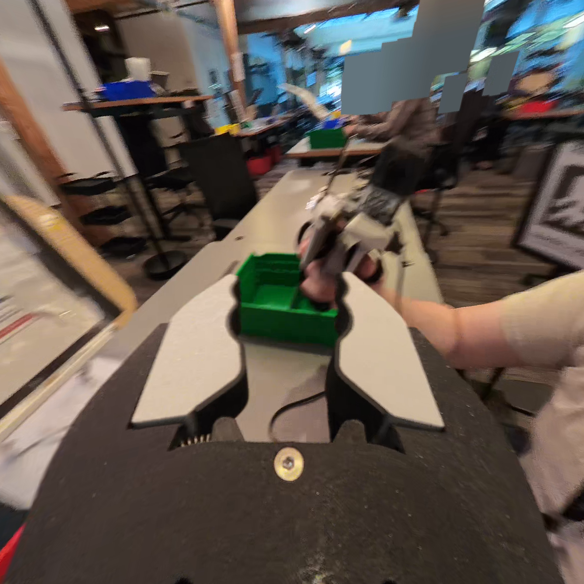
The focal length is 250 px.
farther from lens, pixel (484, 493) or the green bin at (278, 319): the green bin at (278, 319)
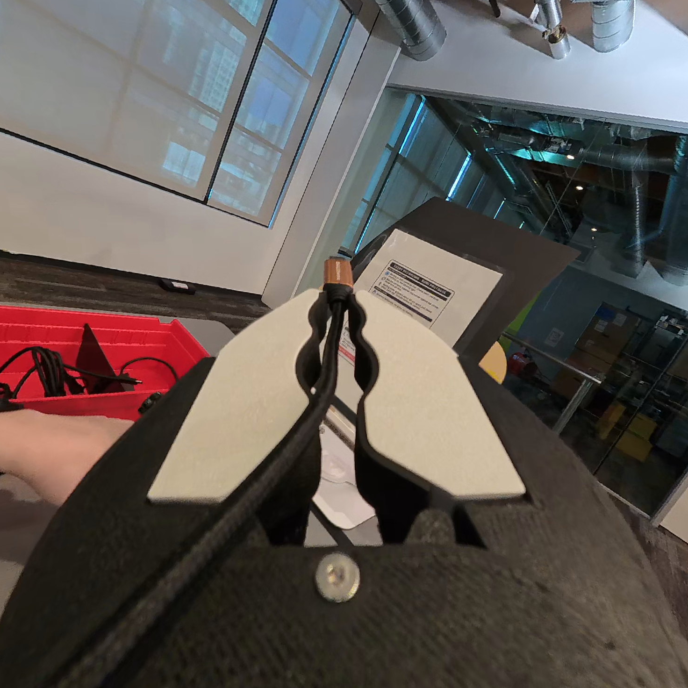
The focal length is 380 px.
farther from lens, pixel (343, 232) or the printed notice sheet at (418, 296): pixel (343, 232)
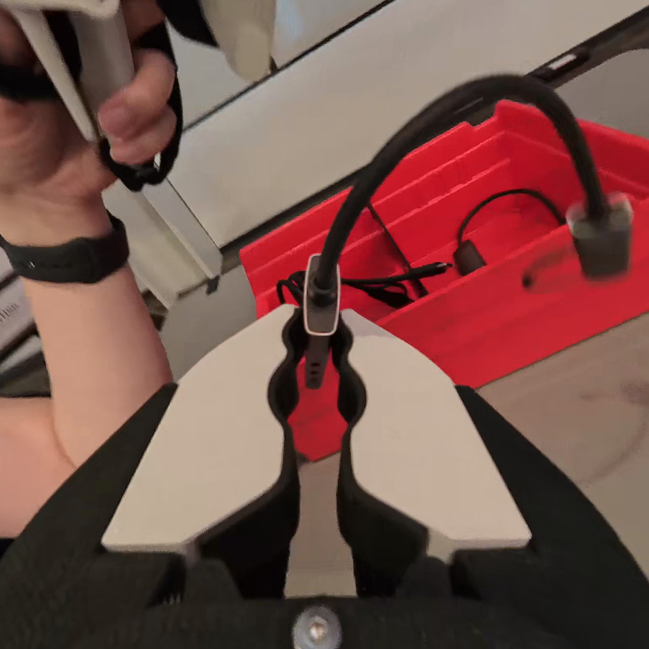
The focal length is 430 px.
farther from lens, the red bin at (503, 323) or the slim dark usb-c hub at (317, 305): the red bin
